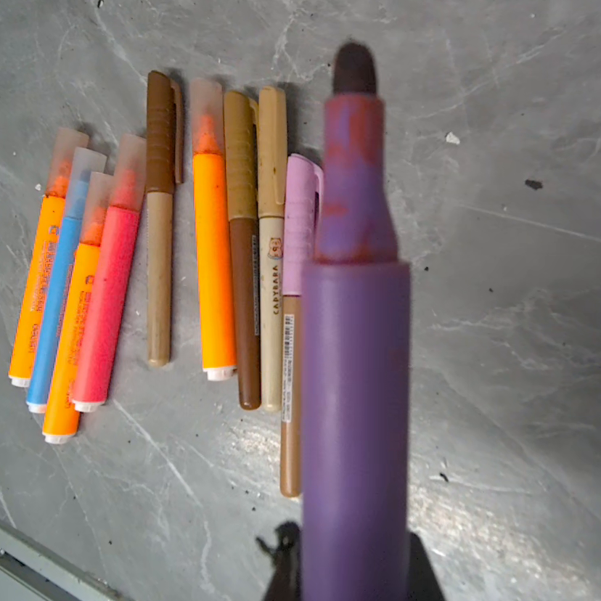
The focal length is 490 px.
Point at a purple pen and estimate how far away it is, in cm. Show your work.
Location: (353, 275)
Endpoints: (301, 386), (408, 387)
Size in the image = sqrt((408 - 301)^2 + (387 - 386)^2) = 107 px
Real size ≈ 1.4 cm
Distance from the camera = focal length * real size / size in the image = 490 * 1.4 / 107 = 6.4 cm
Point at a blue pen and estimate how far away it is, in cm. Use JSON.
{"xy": [87, 163], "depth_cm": 26.0}
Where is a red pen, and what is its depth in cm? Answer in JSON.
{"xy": [125, 202], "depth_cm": 24.9}
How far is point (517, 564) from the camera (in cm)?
18.1
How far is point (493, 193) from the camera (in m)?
0.19
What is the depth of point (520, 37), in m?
0.19
